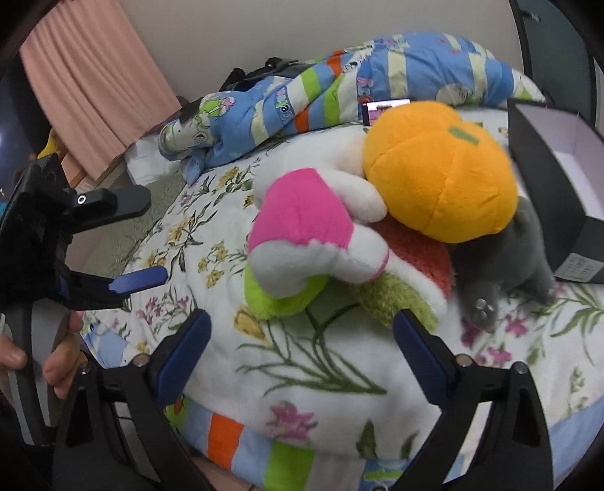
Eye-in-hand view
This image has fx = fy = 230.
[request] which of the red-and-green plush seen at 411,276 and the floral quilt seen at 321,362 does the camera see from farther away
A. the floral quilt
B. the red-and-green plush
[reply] A.
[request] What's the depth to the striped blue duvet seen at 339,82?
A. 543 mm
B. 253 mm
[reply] A.
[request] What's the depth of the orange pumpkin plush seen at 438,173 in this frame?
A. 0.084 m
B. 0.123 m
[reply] B.
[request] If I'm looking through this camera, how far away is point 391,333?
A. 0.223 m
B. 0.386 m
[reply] A.
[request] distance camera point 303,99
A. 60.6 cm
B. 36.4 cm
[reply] A.
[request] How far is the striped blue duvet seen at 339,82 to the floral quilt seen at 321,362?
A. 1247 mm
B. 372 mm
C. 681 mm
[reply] C.
